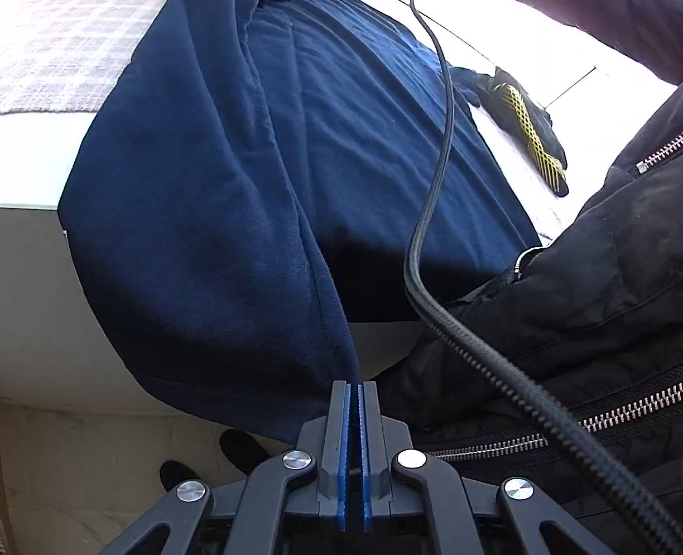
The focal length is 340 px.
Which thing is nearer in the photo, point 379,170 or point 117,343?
point 117,343

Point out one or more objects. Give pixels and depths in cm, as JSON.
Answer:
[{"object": "navy garment", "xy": [249, 146], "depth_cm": 17.0}]

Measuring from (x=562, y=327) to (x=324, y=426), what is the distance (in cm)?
14.1

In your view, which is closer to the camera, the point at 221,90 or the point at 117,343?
the point at 117,343

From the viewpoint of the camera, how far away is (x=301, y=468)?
0.225 feet

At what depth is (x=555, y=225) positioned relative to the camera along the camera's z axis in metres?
0.41

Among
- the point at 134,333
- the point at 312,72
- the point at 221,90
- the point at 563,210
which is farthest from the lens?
the point at 563,210

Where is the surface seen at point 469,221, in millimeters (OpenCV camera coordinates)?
(105, -48, 268)

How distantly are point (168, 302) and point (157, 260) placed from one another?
0.058ft

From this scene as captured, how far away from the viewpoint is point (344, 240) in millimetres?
185

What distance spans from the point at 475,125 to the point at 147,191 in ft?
1.32

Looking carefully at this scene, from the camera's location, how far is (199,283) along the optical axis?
0.13 m

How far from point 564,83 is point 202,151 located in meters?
1.24

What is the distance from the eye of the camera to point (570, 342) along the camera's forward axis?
0.15 m

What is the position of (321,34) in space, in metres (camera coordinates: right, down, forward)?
(-0.026, -0.273, 0.314)

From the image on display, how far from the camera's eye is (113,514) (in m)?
0.57

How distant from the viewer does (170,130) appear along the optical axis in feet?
0.47

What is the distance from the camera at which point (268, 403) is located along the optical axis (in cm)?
14.1
